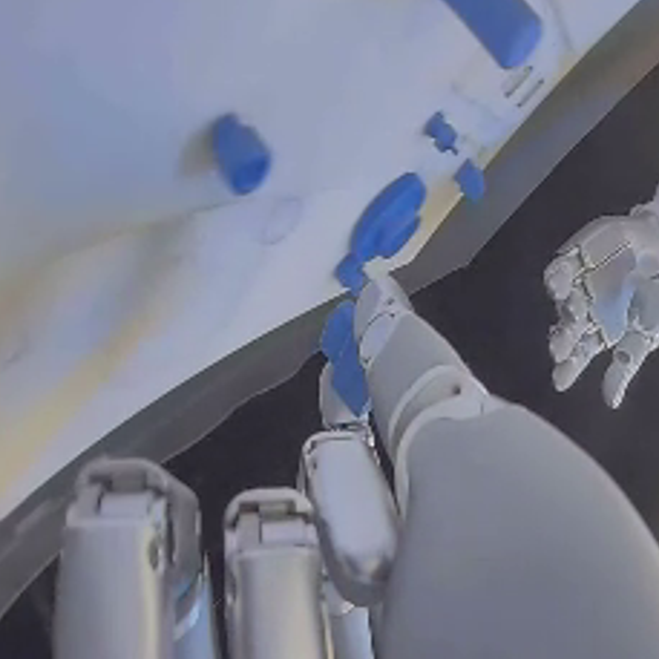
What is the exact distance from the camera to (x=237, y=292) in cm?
20.6

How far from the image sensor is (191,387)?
0.254 meters

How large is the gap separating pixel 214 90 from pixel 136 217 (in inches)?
1.29

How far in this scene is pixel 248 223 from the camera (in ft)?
0.561

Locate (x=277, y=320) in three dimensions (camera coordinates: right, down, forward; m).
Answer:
(-0.036, -0.005, 0.278)

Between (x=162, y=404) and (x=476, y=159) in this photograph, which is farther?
(x=476, y=159)

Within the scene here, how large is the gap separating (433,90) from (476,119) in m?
0.081

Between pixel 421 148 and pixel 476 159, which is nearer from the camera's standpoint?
pixel 421 148

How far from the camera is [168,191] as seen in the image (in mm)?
106

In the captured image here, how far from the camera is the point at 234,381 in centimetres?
30.7

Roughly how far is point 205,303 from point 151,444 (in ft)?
0.378

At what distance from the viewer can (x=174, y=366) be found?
0.671 ft

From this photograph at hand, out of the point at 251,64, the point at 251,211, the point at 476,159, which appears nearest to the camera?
the point at 251,64

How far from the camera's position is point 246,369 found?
0.310m

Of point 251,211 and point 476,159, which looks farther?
point 476,159

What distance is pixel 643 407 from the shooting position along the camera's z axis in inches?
33.45

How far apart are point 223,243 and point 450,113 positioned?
0.145m

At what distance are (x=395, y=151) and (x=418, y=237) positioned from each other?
0.179 m

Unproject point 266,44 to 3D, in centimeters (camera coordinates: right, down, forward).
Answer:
(-1.8, -5.7, 9.3)

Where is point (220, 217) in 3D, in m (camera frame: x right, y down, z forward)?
(-0.043, -0.036, 0.153)

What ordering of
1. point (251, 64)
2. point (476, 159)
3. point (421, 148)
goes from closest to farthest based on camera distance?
point (251, 64) < point (421, 148) < point (476, 159)

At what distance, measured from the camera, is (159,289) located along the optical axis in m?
0.153

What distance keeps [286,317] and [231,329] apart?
0.062m
